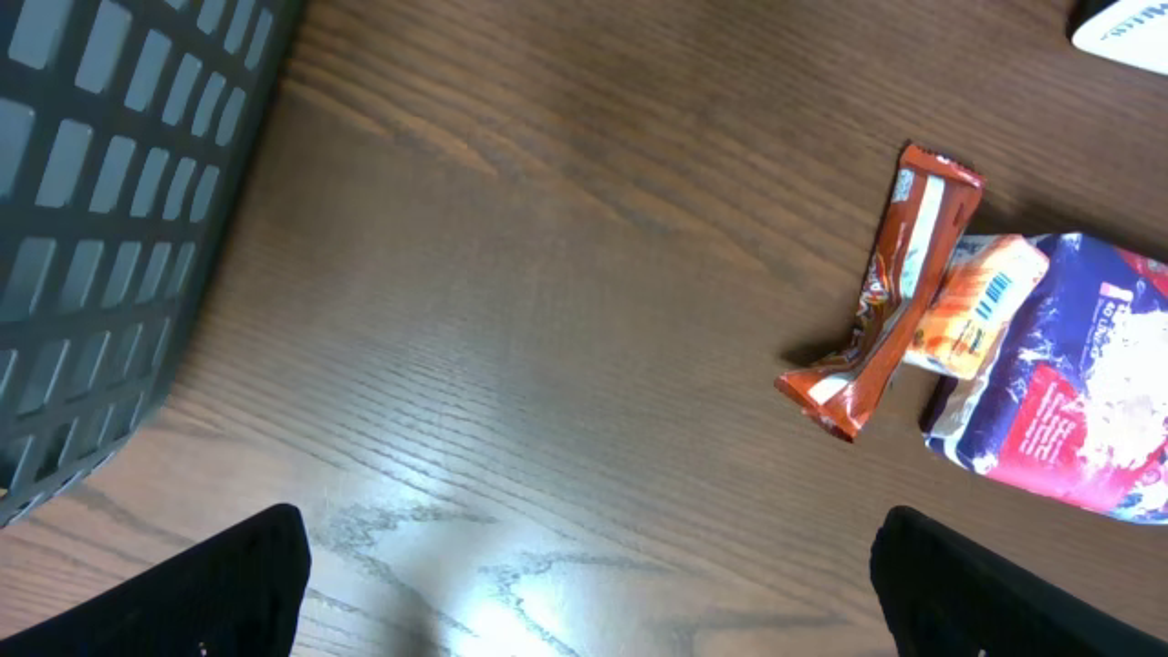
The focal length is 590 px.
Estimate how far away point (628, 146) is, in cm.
33.0
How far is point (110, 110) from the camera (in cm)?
19.4
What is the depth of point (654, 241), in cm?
33.6
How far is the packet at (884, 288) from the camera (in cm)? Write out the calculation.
True size ≈ 16.9 cm
Endpoints: (812, 418), (954, 163)
Size in the image = sqrt((954 - 812)^2 + (418 - 163)^2) = 292 px
Depth = focal length * true size / size in the image = 590 * 16.9 / 292 = 34.1 cm
